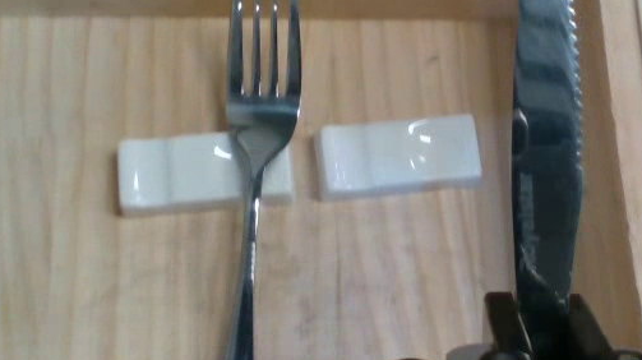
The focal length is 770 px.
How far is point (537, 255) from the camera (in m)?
0.171
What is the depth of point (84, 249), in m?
0.342
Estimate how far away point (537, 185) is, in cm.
16.7
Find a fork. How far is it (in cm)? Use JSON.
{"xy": [263, 116], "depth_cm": 33.0}
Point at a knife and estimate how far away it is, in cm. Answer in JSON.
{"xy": [546, 129], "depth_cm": 16.4}
